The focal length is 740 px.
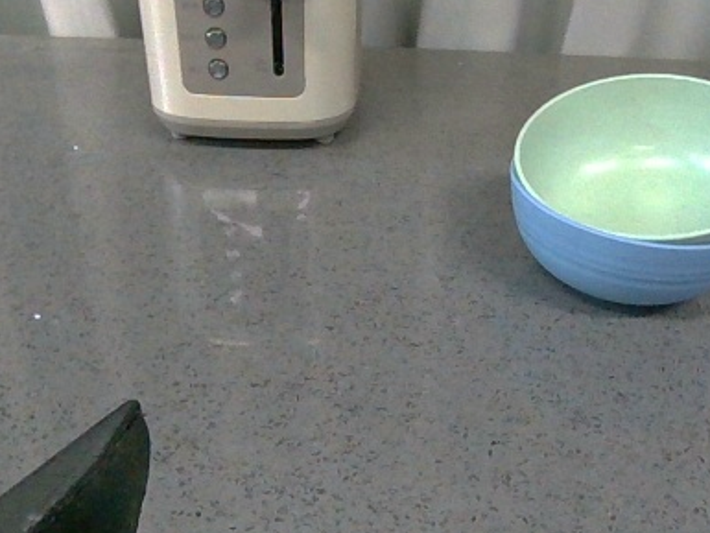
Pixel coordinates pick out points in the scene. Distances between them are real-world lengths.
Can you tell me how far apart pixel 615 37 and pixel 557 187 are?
1.422 ft

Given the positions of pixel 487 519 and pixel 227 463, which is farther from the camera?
pixel 227 463

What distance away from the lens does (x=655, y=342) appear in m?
0.357

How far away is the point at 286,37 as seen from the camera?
0.486m

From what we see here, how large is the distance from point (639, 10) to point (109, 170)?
0.561 metres

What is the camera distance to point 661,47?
781mm

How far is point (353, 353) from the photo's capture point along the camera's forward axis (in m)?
0.348

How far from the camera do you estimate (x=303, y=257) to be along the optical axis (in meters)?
0.421

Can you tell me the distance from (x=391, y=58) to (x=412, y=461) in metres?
0.560

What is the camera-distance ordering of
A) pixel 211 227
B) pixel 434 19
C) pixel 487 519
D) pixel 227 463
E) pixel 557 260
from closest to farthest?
pixel 487 519, pixel 227 463, pixel 557 260, pixel 211 227, pixel 434 19

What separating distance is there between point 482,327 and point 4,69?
567 millimetres

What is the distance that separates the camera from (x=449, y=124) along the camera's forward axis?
0.602m

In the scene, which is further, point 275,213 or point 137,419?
point 275,213

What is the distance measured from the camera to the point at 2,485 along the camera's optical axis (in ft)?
0.909

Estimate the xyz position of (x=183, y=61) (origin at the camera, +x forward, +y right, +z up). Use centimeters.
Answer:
(49.8, -11.5, 13.7)

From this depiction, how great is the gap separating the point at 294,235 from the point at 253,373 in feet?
0.418

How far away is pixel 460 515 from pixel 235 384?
116 mm

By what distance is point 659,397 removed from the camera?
32.3cm

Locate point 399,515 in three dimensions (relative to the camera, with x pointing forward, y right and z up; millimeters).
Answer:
(267, 16, -91)

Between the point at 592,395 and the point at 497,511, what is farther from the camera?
the point at 592,395

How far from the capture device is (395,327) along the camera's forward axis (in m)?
0.365

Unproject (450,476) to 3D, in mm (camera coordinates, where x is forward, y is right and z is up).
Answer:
(283, 37, -81)

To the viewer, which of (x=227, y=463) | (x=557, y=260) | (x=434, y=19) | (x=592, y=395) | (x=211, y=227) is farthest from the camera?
(x=434, y=19)
